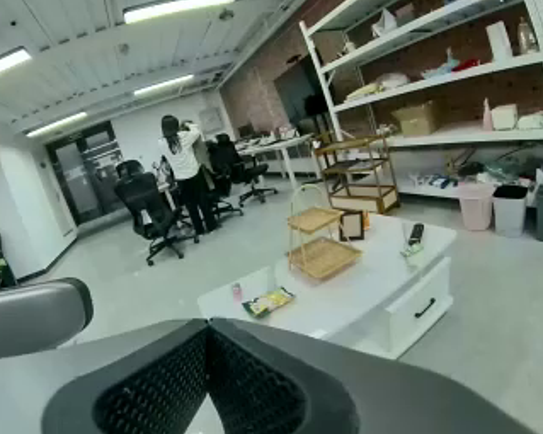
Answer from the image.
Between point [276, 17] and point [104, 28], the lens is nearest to point [104, 28].
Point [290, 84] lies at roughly 10.7 ft from the camera.
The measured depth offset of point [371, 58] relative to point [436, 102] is 1.7 ft.
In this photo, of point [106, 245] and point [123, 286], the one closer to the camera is point [123, 286].
